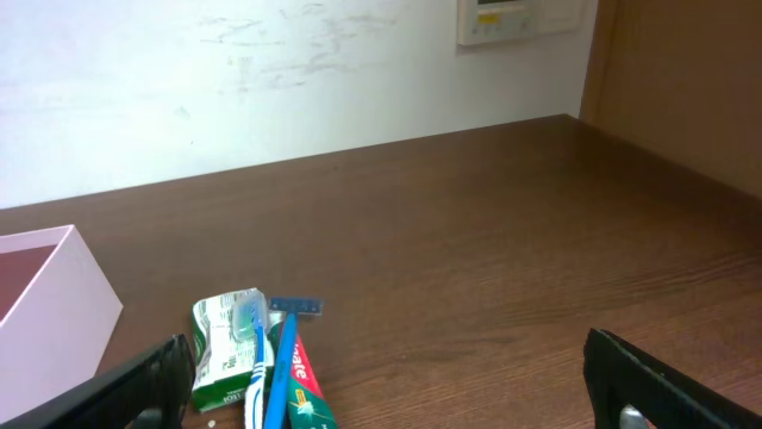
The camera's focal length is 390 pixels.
Where should a robot be, right or left of the small green-and-white Dettol carton located at column 223, row 355, to push it away from the side edge of the picture it's nearest?
A. left B. right
A.
Could a small rightward step, from the camera's view, help line the gripper up with the toothpaste tube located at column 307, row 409?
A. yes B. no
B.
